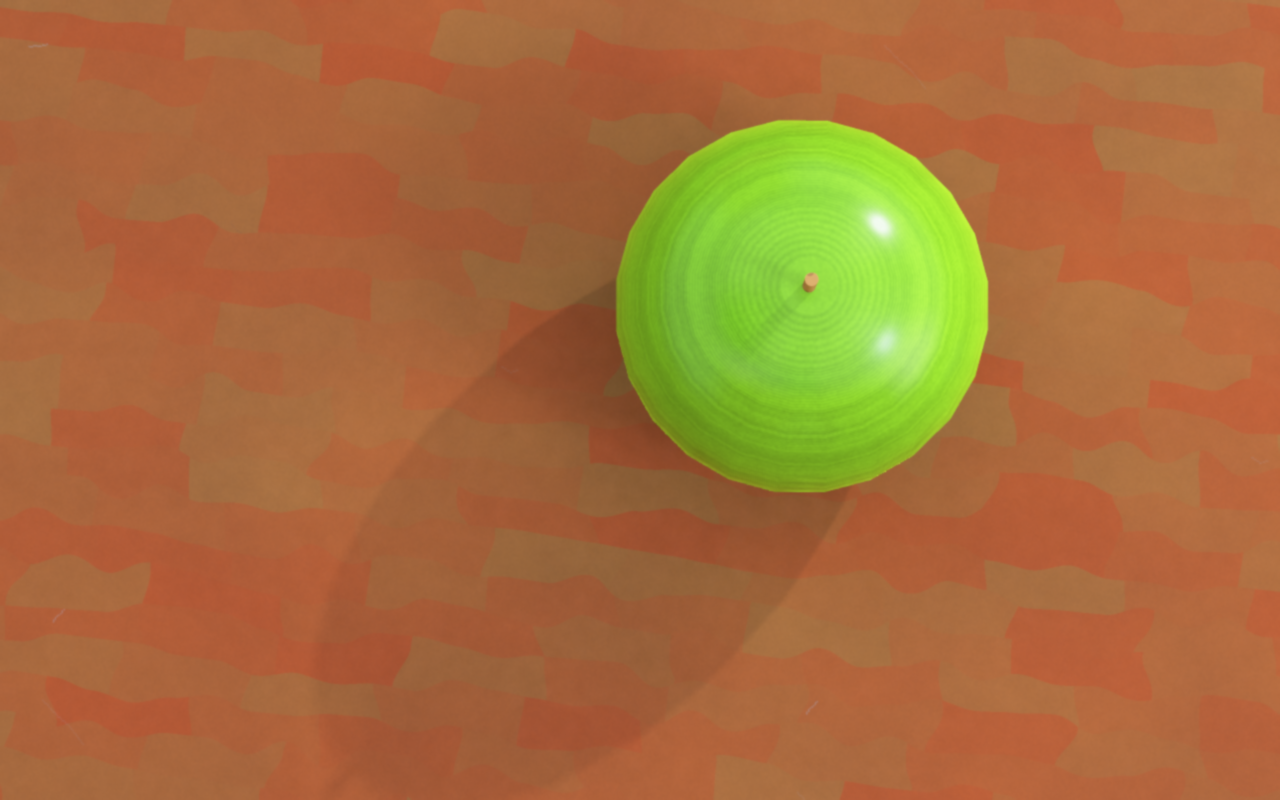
Range to the point at (x=868, y=371)?
~0.630 m.
I want to know how far the point at (x=901, y=491) is from the point at (x=923, y=246).
~0.074 m.
At what distance from the camera does the point at (x=1213, y=590) appear?
~0.689 m.
Estimate the distance from the camera to the point at (x=923, y=246).
~0.634 m.
